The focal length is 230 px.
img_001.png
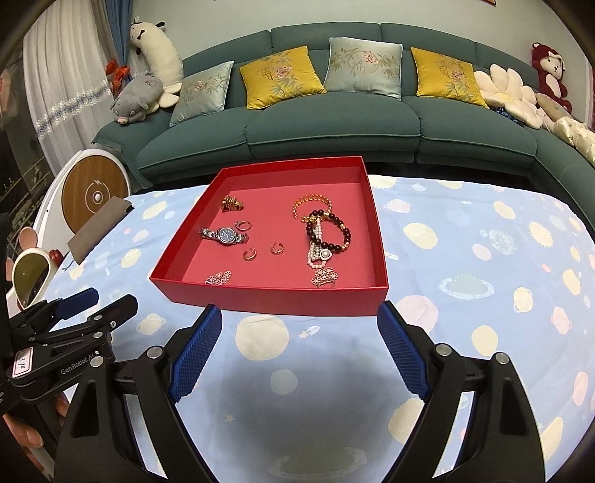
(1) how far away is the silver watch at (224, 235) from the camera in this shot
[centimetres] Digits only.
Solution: 29.8
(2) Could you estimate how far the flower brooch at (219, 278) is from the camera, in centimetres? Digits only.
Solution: 26.1
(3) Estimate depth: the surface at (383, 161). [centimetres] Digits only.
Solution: 87.4
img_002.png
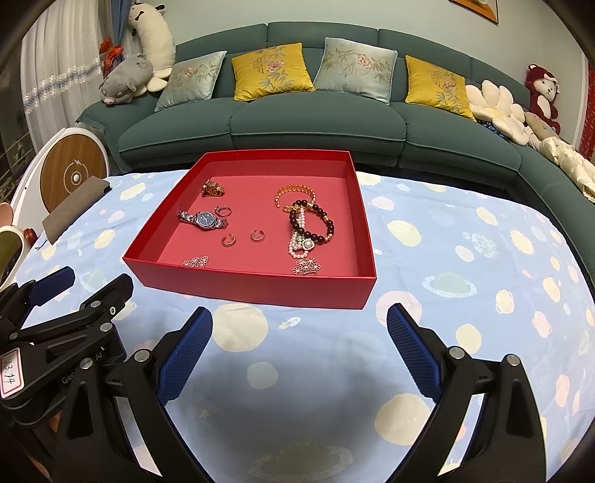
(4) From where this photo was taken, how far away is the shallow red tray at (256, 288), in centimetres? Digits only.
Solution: 18.5
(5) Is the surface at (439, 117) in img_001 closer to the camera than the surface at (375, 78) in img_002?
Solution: Yes.
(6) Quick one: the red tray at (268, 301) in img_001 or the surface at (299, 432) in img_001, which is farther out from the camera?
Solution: red tray at (268, 301) in img_001
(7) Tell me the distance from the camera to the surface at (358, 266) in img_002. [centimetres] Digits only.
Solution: 22.7
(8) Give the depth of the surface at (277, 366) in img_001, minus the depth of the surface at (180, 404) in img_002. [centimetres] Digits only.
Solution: 4.7
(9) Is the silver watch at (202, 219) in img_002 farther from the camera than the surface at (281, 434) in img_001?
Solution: Yes.
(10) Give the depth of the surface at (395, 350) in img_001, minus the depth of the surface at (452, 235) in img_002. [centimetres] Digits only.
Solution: -17.9
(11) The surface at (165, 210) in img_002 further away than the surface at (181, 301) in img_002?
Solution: Yes.
